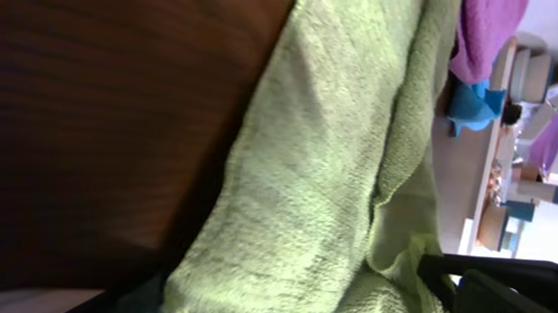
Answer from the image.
1. Determine the axial distance between the fingertips and the cloth located at 295,273.
Around 0.044 meters.
2. Sideways, where's the cloth located at 295,273 compared to the fingertips?
Left: 0.006 meters.
